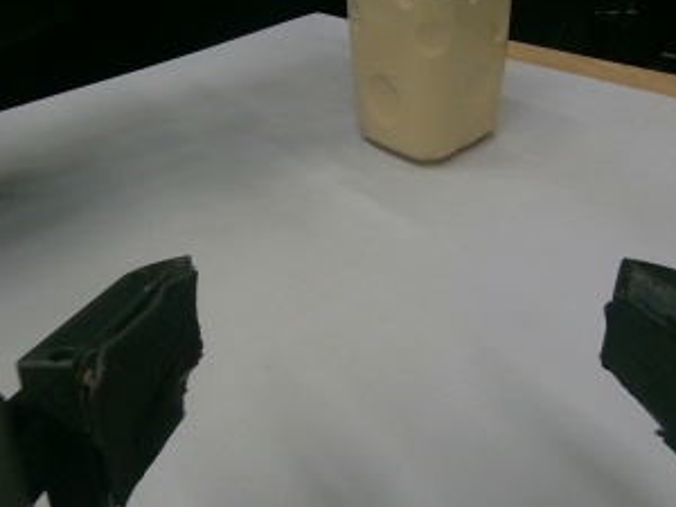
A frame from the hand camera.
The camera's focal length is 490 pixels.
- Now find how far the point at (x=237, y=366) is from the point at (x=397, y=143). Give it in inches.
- 7.3 in.
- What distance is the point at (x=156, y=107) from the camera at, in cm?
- 45.9 cm.
